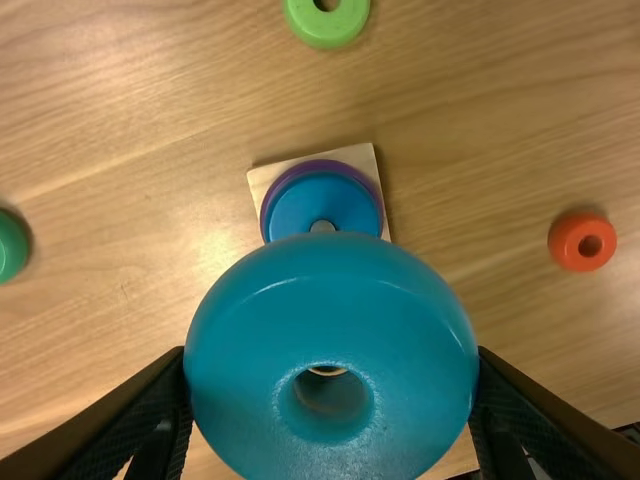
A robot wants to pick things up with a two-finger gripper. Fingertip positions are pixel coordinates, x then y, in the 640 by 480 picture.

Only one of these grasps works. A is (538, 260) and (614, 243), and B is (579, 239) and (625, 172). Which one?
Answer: A

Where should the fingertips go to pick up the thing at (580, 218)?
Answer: [[554, 278], [598, 199]]

